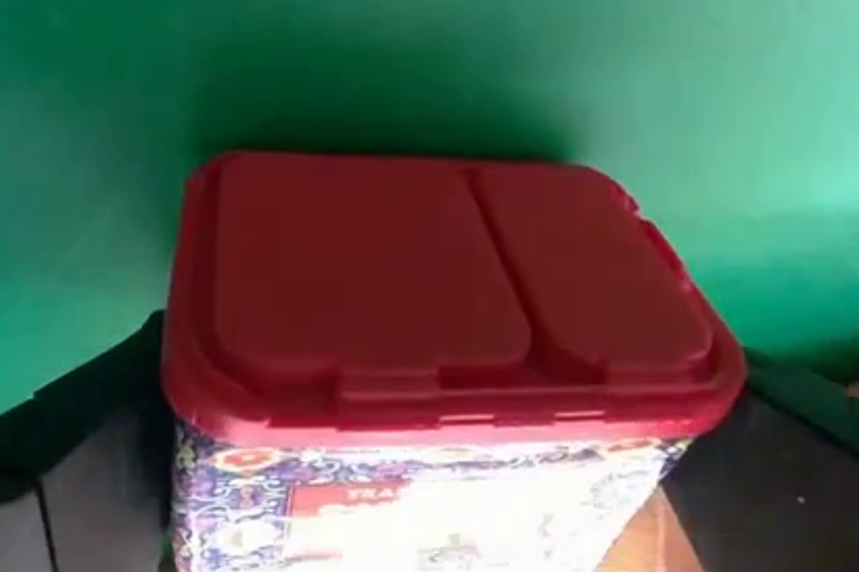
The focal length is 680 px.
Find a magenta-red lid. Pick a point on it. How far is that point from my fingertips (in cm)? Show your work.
Where the fingertips would meet: pixel (411, 347), depth ≈ 11.0 cm
Magenta-red lid: pixel (429, 301), depth ≈ 7.6 cm
Ahead = object depth - fingertip depth = 7.6 - 11.0 = -3.4 cm
Right of the fingertips ≈ -0.1 cm
Down from the fingertips ≈ -1.1 cm
Total distance = sqrt(ahead^2 + right^2 + down^2) = sqrt((-3.4)^2 + (-0.1)^2 + (-1.1)^2) = 3.6 cm
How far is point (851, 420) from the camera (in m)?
0.068
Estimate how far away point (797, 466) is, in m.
0.068
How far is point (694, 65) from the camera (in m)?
0.100
